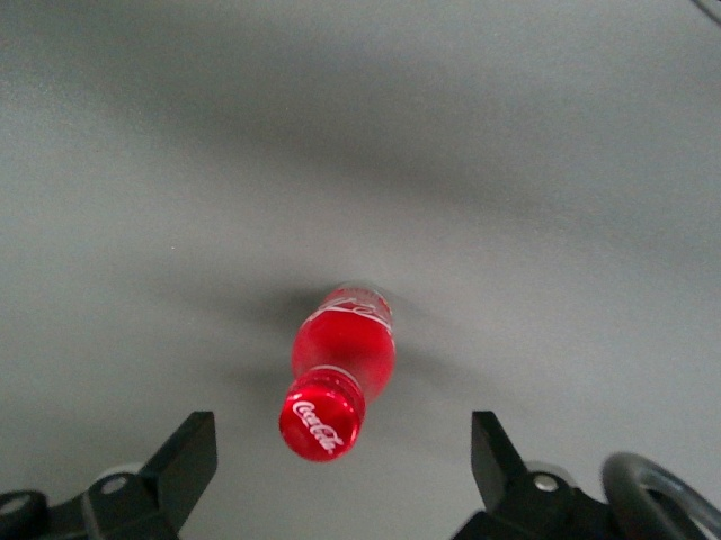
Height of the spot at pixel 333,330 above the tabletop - 12.9cm.
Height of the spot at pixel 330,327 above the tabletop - 12.7cm.
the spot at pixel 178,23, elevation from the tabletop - 0.0cm.
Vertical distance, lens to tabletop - 31.2cm.
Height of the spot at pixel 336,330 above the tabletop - 12.9cm.
